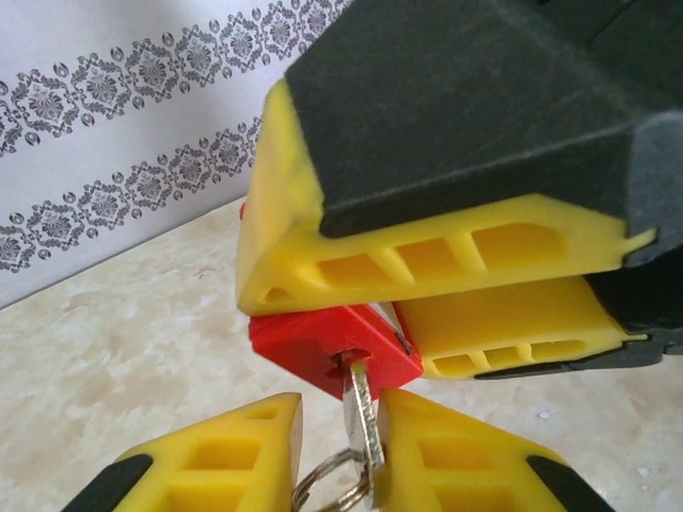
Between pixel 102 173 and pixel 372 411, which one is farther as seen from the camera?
pixel 102 173

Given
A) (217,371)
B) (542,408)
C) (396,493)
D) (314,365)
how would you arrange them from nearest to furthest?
(396,493) → (314,365) → (542,408) → (217,371)

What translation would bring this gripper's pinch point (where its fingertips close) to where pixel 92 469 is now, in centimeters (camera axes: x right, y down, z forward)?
(-21.0, 14.7, 26.4)

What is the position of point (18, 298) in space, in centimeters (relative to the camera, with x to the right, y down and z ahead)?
(-40.3, 4.9, 53.0)

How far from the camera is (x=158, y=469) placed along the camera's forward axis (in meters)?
0.060

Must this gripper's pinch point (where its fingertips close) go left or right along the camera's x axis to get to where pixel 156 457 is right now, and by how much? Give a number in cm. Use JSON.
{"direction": "left", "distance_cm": 2.8}

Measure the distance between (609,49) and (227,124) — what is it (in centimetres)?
59.1

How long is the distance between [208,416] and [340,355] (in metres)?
0.344

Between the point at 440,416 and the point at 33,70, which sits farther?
the point at 33,70

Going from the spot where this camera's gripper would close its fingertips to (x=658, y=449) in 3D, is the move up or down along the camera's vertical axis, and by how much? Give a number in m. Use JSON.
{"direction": "down", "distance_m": 0.113}

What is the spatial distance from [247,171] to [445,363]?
57.9 cm

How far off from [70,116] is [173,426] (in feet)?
1.173

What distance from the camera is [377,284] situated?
64 millimetres

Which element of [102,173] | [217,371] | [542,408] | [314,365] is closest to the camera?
[314,365]

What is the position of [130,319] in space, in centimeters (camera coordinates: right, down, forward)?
(-23.5, 6.9, 48.2)

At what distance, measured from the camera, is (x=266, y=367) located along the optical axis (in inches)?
16.38

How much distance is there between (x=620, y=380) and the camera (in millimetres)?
365

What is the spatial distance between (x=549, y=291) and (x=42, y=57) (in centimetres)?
53.1

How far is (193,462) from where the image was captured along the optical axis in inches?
2.61

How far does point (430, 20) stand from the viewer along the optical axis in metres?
0.056

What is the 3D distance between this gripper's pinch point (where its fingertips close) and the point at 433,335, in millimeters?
28

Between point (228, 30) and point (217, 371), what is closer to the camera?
point (217, 371)

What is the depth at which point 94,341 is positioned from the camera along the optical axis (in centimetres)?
46.2

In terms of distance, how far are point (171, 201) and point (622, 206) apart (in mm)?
607

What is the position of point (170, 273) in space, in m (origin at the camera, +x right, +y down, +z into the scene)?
(-0.208, 0.018, 0.532)

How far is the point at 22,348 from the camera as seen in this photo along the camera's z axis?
1.533ft

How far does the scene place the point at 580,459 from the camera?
0.323 m
